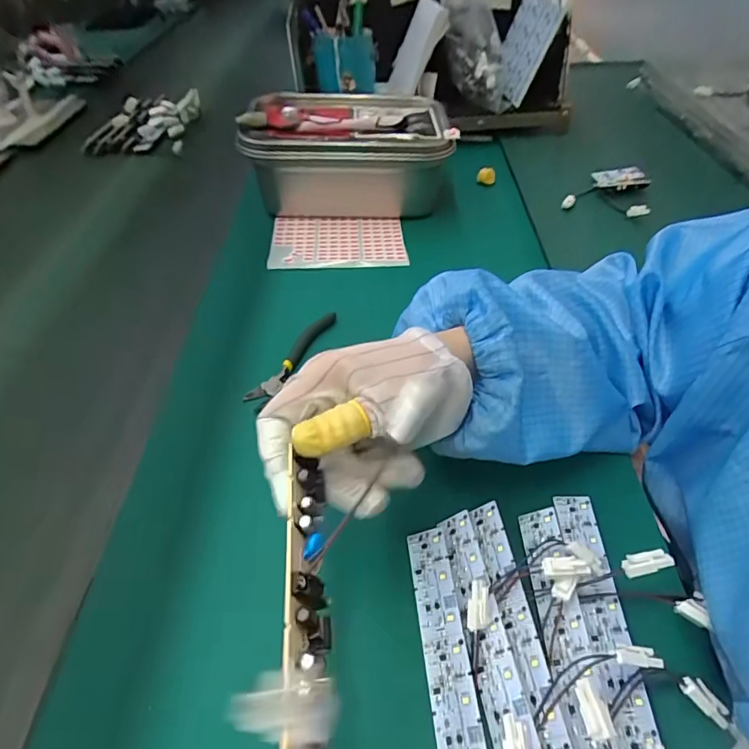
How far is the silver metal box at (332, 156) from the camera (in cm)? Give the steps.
Edges: (236, 142), (456, 146)
Real size ≈ 26.8 cm
Apparent size = √((456 − 236)² + (146 − 142)²) = 220 px
Focal length ≈ 480 px
Depth = focal length × real size ÷ apparent size = 480 × 26.8 ÷ 220 = 58.5 cm
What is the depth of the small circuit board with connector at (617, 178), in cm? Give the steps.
Edges: (592, 185), (647, 176)
Real size ≈ 7.0 cm
Apparent size = √((647 − 592)² + (185 − 176)²) = 56 px
Depth = focal length × real size ÷ apparent size = 480 × 7.0 ÷ 56 = 60.0 cm
